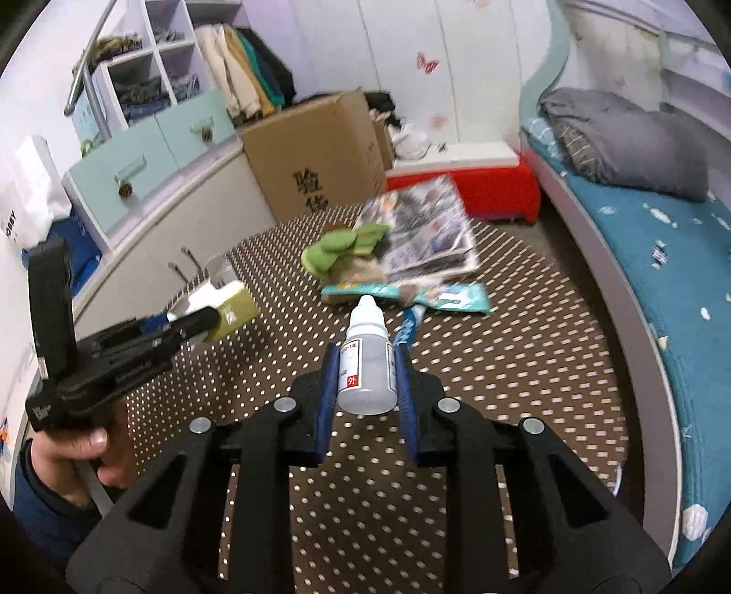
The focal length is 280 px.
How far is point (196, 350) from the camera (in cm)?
28.8
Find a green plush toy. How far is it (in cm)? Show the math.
Location: (320, 256)
Endpoints: (304, 266), (386, 224)
Apparent size = √((386 - 304)² + (266 - 224)²) = 92 px
Real size ≈ 9.2 cm
Distance = focal length × real size / apparent size = 280 × 9.2 / 92 = 28.0 cm
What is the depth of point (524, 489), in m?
0.048
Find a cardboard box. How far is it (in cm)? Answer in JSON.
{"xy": [382, 129], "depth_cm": 121.6}
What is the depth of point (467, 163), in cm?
124.2
